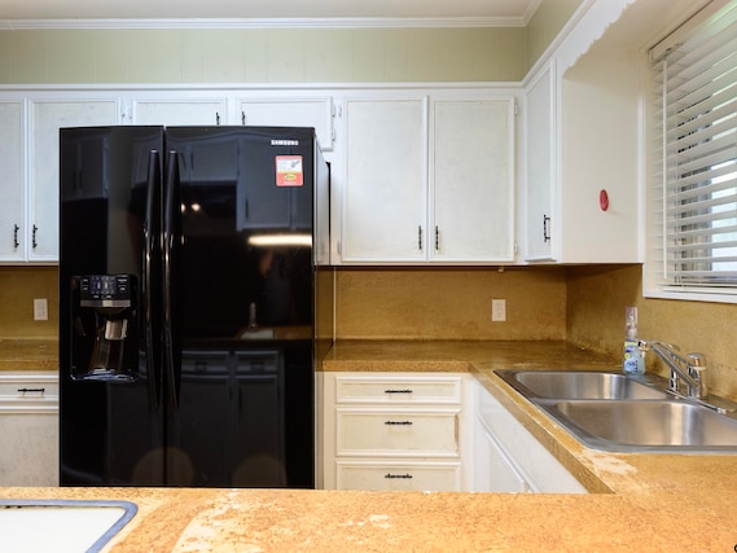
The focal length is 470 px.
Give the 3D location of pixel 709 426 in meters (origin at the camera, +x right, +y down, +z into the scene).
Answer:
(0.92, 0.41, 1.28)

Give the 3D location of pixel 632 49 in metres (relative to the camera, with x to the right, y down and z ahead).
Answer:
(1.02, -0.88, 1.82)

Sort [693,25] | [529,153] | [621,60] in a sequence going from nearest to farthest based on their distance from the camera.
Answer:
1. [693,25]
2. [621,60]
3. [529,153]

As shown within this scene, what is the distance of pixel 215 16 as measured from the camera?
2.36 m

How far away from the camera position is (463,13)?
7.70 ft

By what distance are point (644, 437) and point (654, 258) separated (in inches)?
28.9

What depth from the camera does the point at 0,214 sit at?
2.29 m

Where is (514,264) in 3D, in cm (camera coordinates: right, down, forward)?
(74, -6, 238)

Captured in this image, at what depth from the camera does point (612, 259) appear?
1845 millimetres

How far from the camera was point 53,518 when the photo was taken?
674mm

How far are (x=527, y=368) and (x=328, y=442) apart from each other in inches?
35.4

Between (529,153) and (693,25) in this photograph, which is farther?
(529,153)

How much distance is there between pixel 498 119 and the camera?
2.32 meters

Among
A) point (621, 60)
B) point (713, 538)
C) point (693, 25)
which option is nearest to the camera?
point (713, 538)

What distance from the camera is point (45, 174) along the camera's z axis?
2295 mm

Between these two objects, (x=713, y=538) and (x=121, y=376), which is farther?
(x=121, y=376)

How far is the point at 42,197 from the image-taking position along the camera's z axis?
229 cm

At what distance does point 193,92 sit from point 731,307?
2.38m

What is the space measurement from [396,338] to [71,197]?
1682 millimetres

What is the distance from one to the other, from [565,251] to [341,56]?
149 centimetres

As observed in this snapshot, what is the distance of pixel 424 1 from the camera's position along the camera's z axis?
7.38 ft

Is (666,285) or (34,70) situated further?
(34,70)

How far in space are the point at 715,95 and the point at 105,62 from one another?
265cm
